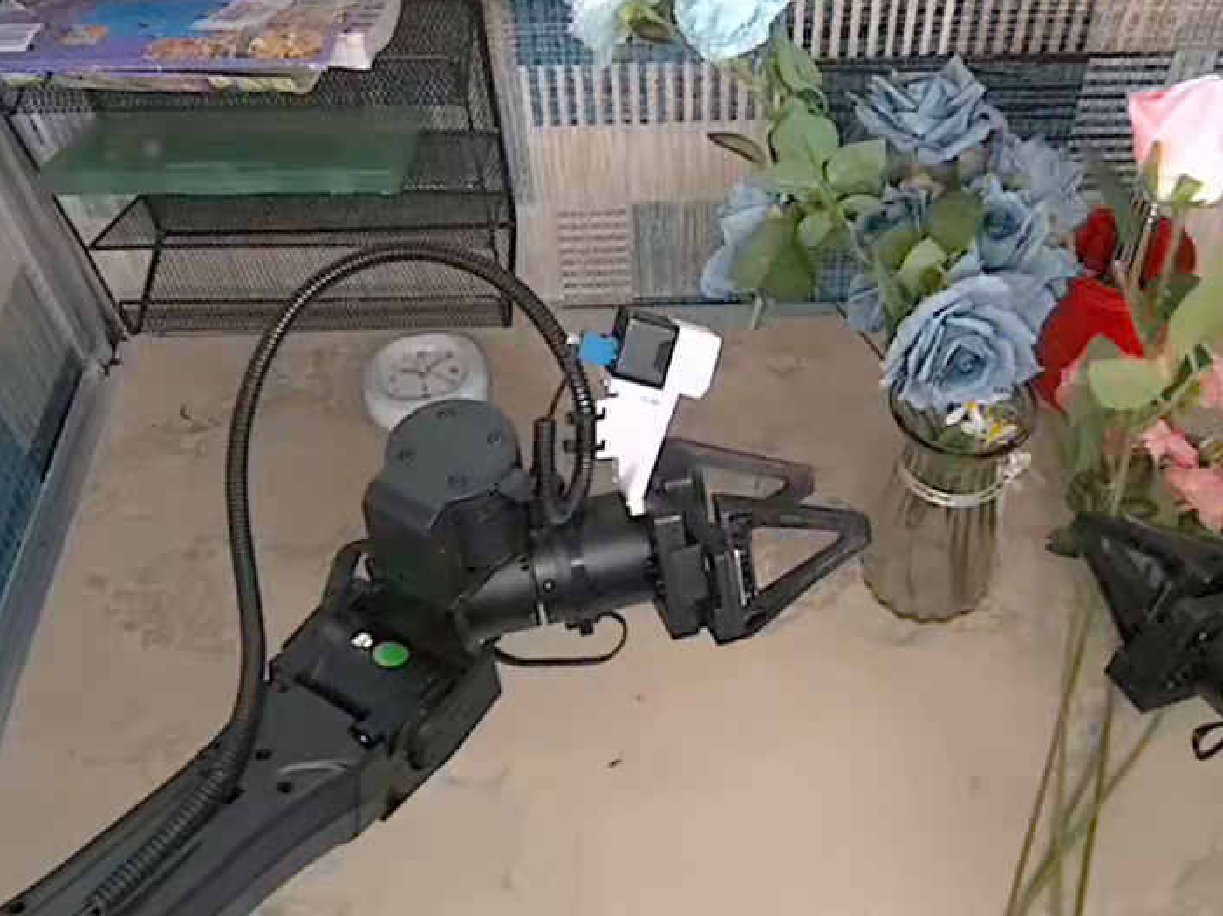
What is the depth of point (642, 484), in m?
0.614
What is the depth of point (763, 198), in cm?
82.2
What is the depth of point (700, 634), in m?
0.617
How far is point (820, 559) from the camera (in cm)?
62.3
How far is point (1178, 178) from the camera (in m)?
0.597
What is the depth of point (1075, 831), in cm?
90.5
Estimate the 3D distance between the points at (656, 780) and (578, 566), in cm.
38.4
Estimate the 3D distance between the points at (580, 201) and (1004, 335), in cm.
54.1
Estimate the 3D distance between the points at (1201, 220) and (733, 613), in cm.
80.2
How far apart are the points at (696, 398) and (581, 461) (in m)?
0.062
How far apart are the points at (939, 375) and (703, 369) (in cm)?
18.4
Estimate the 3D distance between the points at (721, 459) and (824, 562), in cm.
10.2
